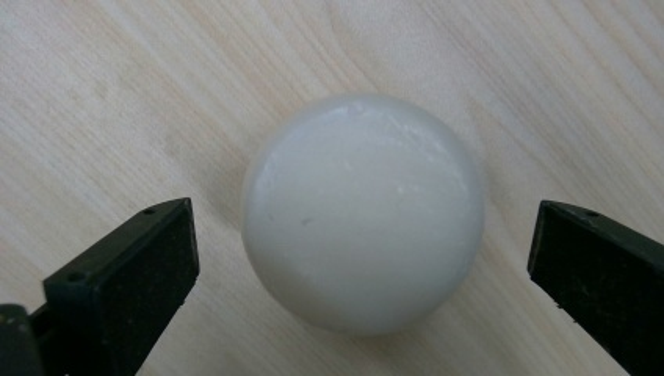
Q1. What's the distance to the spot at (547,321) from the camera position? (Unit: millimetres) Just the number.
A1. 127

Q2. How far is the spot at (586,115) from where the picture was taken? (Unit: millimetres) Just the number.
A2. 119

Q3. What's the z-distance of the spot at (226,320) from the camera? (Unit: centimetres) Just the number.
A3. 12.4

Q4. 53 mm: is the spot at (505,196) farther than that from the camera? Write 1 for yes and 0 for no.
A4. 1

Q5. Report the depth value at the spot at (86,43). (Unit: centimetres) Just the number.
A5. 11.2

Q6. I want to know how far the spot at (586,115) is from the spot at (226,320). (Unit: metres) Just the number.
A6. 0.149

